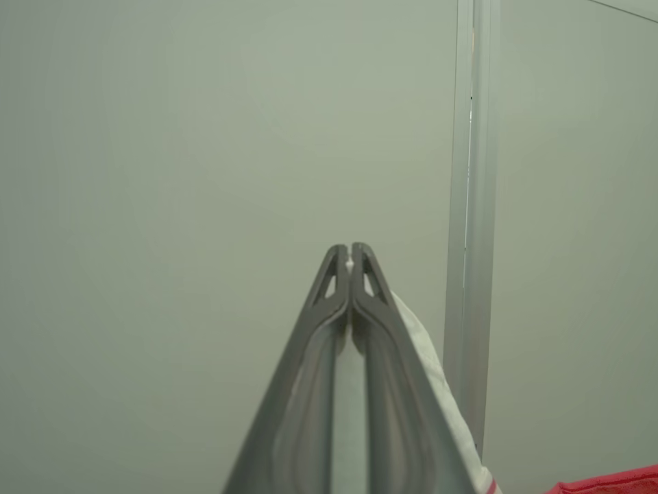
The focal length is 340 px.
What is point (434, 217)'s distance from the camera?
0.470 meters

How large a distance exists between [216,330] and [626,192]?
2.177 ft

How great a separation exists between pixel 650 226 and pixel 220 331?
70.3 cm

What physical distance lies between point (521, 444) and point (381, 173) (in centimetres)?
48.2

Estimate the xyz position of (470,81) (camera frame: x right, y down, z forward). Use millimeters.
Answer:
(196, -228, 448)

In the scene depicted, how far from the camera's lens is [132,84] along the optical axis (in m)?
0.371

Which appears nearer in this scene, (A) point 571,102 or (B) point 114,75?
(B) point 114,75

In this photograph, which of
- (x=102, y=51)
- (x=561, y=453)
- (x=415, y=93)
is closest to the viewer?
(x=102, y=51)

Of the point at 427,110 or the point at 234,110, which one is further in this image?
the point at 427,110

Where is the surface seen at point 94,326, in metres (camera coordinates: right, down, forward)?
(-0.260, 0.088, 0.374)

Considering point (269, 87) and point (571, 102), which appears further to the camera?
point (571, 102)

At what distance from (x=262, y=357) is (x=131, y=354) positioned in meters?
0.146

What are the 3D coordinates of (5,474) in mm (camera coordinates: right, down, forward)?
(-352, 248, 355)

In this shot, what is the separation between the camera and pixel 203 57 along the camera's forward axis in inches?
15.19

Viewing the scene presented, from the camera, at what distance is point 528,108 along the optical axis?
47.4 centimetres

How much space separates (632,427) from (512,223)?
45.9cm

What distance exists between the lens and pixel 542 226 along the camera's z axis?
0.501m

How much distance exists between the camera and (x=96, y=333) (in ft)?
1.230

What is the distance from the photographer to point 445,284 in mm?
481

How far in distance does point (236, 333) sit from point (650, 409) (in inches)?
29.19

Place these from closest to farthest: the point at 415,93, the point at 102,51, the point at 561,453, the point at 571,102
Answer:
the point at 102,51 → the point at 415,93 → the point at 571,102 → the point at 561,453

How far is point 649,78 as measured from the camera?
516 mm

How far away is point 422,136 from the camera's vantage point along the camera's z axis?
45.3 centimetres
